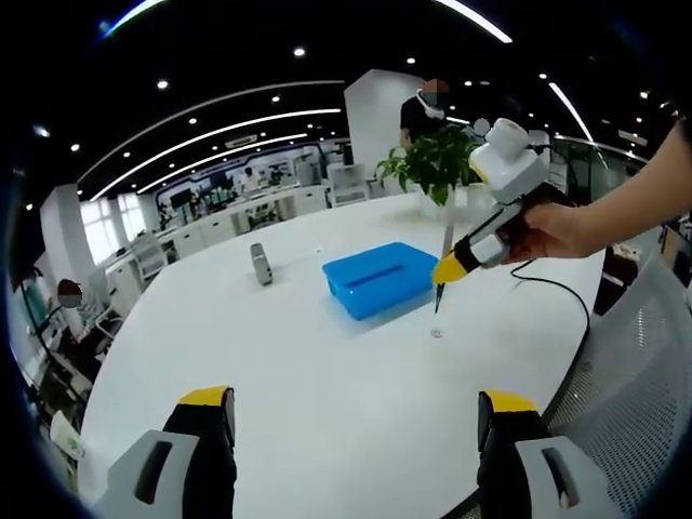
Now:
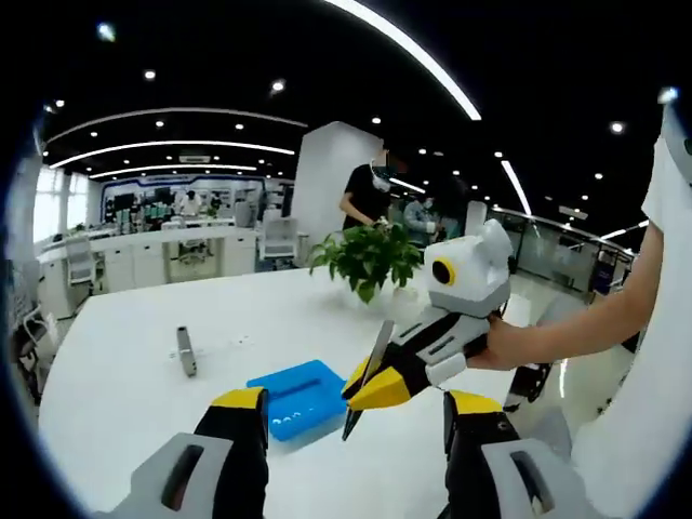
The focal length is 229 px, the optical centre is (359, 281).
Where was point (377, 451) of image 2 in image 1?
[472, 324]
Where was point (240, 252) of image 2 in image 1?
[311, 207]
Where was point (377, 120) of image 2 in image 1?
[412, 60]
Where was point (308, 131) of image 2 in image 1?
[347, 86]
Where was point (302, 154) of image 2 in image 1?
[348, 108]
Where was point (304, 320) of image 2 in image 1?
[382, 229]
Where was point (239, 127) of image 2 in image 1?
[276, 99]
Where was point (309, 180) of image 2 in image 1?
[363, 130]
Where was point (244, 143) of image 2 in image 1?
[287, 113]
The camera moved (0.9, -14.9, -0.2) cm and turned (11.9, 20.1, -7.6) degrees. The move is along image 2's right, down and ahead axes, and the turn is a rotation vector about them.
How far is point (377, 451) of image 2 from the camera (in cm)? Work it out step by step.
In image 1: (472, 324)
Lens distortion: too large to triangulate
Depth by eye ≈ 30.6 cm
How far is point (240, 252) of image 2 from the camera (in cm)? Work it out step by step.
In image 1: (311, 207)
Lens distortion: too large to triangulate
Depth by eye ≈ 241.9 cm
